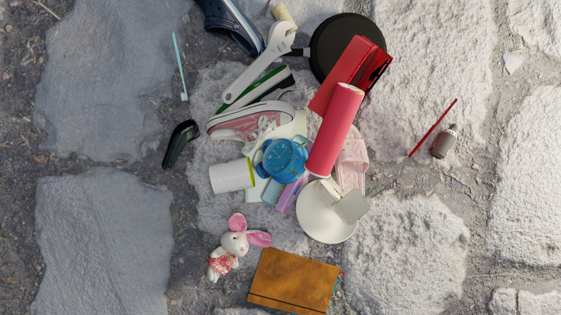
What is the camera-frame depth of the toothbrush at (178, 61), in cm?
105.3
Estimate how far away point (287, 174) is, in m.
1.050
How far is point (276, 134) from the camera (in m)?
1.108
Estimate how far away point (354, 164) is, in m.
1.073
